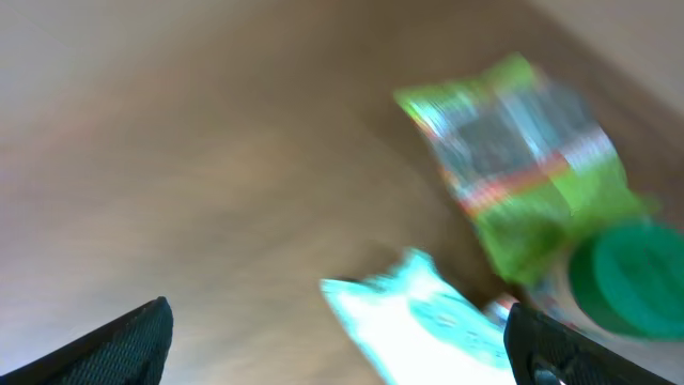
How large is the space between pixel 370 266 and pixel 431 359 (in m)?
0.083

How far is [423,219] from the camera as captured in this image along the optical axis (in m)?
0.308

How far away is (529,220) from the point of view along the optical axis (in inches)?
10.79

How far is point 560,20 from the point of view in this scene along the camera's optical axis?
39.5 centimetres

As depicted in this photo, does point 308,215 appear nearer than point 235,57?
Yes

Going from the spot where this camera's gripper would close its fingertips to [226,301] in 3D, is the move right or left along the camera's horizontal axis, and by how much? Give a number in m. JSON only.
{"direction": "left", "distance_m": 0.092}

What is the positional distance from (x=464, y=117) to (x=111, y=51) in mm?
344

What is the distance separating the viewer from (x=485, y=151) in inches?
11.48

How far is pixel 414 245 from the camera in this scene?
0.298 metres

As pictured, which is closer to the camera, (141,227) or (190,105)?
(141,227)

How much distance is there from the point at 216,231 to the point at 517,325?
267 mm

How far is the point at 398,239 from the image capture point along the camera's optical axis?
0.301 m

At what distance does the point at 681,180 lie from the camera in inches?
12.53

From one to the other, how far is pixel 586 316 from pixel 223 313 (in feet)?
0.837

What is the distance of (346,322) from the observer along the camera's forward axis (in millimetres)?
274

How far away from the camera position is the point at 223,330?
27.3 centimetres

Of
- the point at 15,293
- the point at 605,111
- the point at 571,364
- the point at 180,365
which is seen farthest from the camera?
the point at 605,111

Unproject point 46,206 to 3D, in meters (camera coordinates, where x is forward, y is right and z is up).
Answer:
(0.318, -0.271, -0.015)

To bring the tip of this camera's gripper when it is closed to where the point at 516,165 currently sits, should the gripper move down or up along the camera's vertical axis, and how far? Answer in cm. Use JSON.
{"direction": "up", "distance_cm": 5.6}

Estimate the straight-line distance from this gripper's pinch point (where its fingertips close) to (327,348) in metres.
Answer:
0.193

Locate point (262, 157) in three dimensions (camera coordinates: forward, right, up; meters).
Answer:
(0.336, -0.074, 0.032)

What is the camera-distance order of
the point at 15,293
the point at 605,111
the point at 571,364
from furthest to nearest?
1. the point at 605,111
2. the point at 15,293
3. the point at 571,364

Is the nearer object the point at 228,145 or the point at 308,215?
the point at 308,215

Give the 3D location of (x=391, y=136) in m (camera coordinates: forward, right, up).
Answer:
(0.344, 0.052, 0.054)

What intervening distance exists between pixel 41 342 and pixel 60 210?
0.374 feet

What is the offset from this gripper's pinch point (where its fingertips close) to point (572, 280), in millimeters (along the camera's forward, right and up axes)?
(123, 148, -22)

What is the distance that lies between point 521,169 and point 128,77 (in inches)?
15.42
